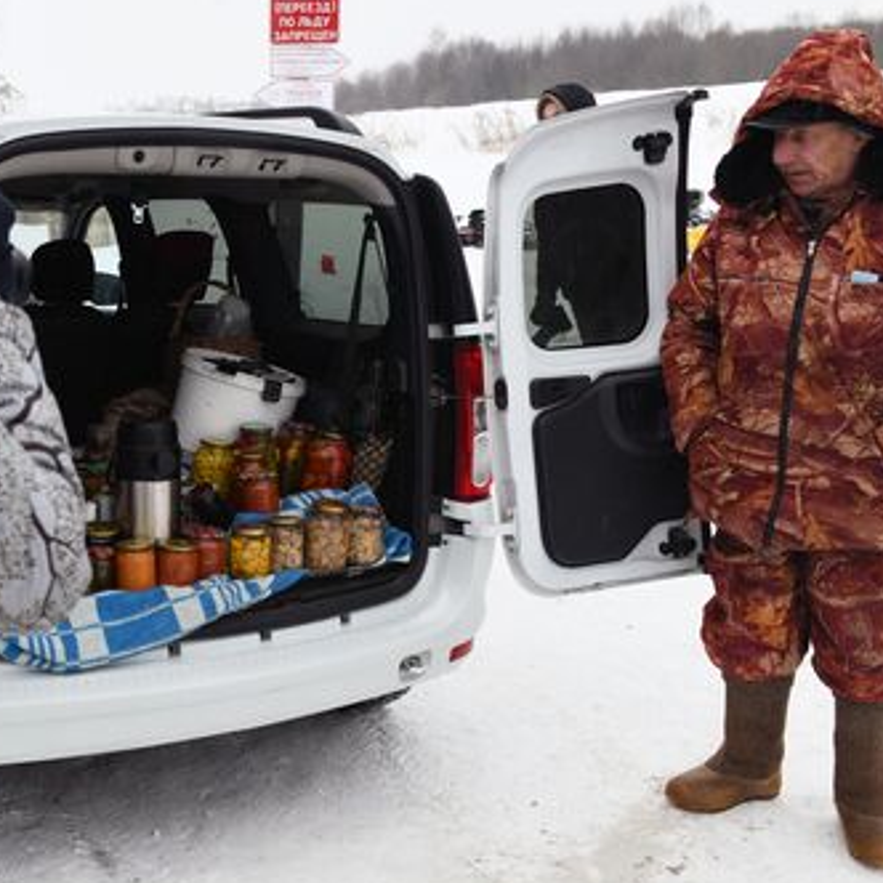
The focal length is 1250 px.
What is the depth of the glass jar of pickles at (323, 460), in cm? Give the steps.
Edges: (326, 430), (326, 490)
Real size across the line of sight ≈ 18.5 cm
Apparent size = 490 − 430 = 60 px
Depth = focal length × real size ÷ apparent size = 1250 × 18.5 ÷ 60 = 385.4 cm
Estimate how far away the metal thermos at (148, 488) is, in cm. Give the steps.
Edges: (148, 417), (148, 543)
Real size across the line of sight ≈ 35.5 cm
Apparent size = 543 − 417 = 126 px
Depth = focal length × real size ÷ apparent size = 1250 × 35.5 ÷ 126 = 352.2 cm
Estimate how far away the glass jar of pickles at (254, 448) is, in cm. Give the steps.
Edges: (263, 421), (263, 467)
Real size across the line of sight ≈ 14.5 cm
Apparent size = 467 − 421 = 46 px
Depth = focal length × real size ÷ apparent size = 1250 × 14.5 ÷ 46 = 394.0 cm
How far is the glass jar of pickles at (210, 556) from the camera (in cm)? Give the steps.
Edges: (208, 526), (215, 577)
Real size across the line of sight ≈ 14.0 cm
Apparent size = √((215 − 208)² + (577 − 526)²) = 51 px
Depth = focal length × real size ÷ apparent size = 1250 × 14.0 ÷ 51 = 343.1 cm
